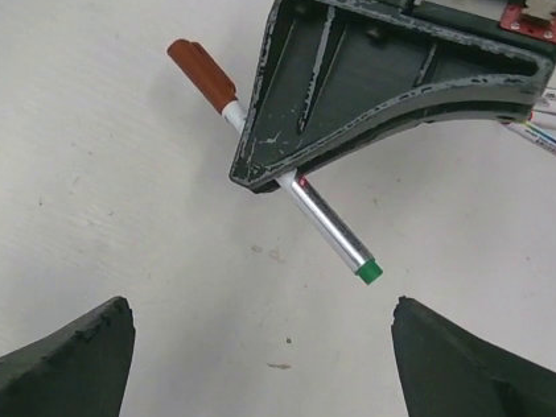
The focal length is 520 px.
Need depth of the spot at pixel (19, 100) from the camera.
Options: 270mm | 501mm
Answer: 270mm
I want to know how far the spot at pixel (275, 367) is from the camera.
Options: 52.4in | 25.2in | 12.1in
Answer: 12.1in
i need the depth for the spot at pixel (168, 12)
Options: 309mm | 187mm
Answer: 309mm
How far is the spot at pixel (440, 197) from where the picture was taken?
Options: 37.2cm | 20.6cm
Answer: 37.2cm
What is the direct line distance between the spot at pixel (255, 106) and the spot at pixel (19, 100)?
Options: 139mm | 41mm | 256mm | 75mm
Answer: 139mm
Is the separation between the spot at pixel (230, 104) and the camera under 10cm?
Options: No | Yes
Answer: No
